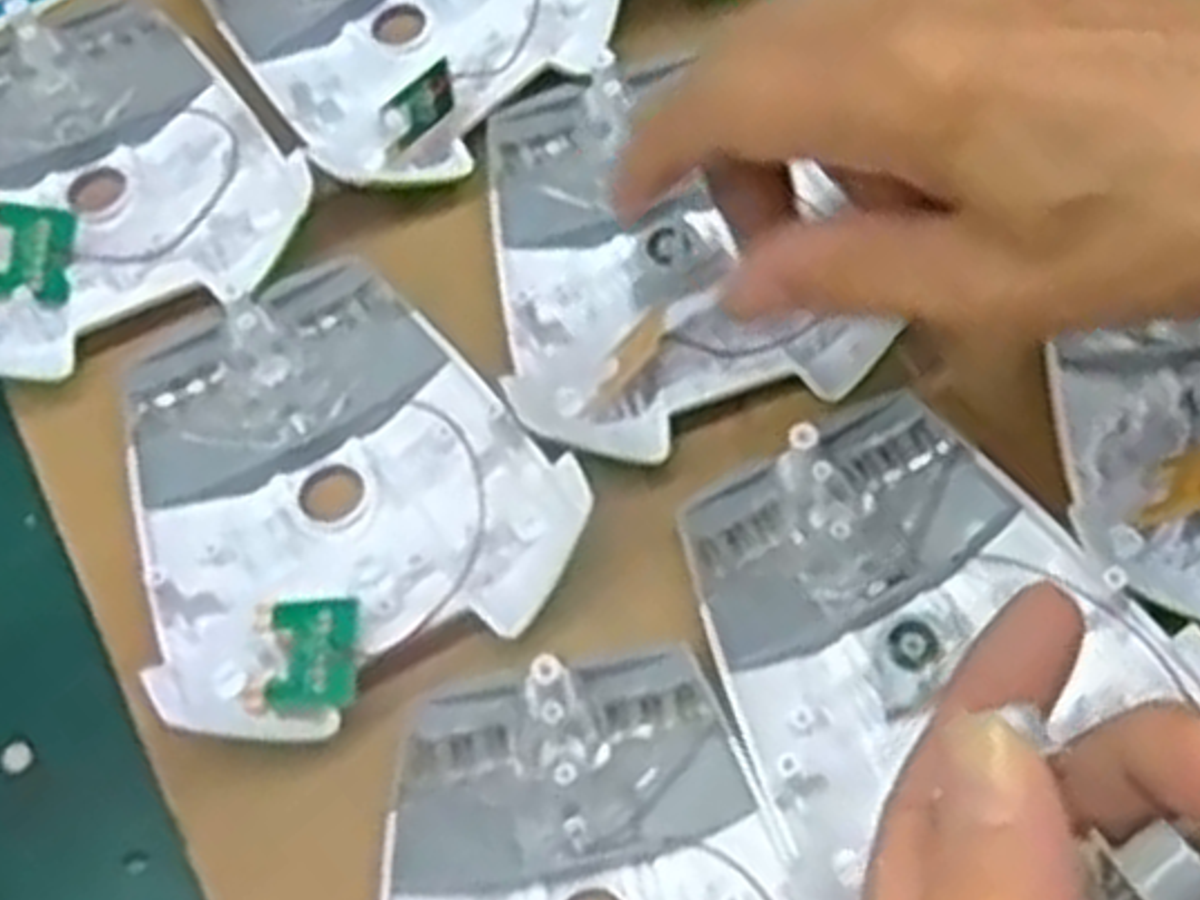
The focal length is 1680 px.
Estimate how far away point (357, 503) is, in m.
0.391
